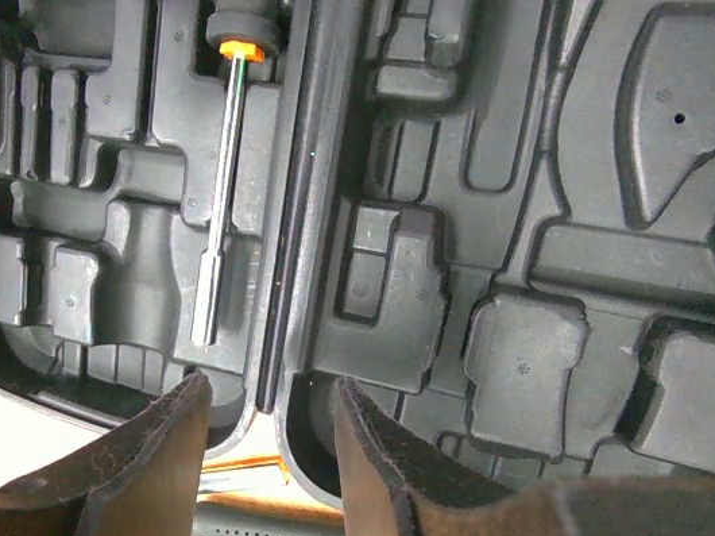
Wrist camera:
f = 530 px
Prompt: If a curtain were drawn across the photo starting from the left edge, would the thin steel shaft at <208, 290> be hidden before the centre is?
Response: yes

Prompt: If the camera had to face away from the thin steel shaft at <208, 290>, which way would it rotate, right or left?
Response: right

